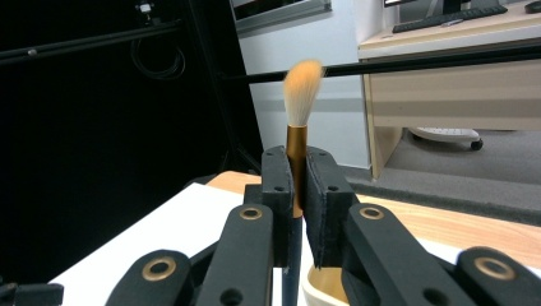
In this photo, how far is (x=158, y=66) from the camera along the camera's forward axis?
56.86 inches

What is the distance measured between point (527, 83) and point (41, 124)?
1836 millimetres

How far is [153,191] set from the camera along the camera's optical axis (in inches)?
58.95

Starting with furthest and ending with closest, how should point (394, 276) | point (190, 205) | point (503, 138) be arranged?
1. point (503, 138)
2. point (190, 205)
3. point (394, 276)

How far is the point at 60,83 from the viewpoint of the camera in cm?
110.9

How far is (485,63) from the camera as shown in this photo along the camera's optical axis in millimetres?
806

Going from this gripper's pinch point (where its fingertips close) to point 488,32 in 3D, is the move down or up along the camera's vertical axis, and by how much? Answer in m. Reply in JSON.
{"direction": "up", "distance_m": 0.429}

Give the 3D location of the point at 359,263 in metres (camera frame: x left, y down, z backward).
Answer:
(-0.023, 0.028, -0.069)

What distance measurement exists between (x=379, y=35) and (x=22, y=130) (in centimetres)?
158.9

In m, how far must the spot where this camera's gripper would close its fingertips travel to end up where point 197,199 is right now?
0.50

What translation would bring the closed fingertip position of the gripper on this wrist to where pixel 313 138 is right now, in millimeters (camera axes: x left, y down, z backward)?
(-254, -101, -1545)

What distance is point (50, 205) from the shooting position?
111.6 cm

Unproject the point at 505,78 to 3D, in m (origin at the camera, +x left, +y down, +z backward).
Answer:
(-0.889, -0.284, -1.032)

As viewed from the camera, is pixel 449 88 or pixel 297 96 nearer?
pixel 297 96

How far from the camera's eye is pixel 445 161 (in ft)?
5.05

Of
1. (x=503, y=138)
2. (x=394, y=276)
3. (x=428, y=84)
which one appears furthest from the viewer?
(x=503, y=138)

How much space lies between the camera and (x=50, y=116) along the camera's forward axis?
42.94 inches

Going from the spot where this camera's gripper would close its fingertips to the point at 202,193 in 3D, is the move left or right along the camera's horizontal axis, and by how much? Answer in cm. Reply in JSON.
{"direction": "left", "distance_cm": 15.5}

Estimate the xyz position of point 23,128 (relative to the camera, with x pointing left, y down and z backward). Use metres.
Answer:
(0.918, -0.096, -1.026)

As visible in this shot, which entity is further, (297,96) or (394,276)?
(297,96)

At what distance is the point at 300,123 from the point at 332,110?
1466mm

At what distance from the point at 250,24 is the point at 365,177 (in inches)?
42.43

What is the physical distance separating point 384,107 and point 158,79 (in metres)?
1.16

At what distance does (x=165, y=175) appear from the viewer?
1530 mm

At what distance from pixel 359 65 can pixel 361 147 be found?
0.59 metres

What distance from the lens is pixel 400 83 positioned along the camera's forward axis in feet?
4.17

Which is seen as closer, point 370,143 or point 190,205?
point 190,205
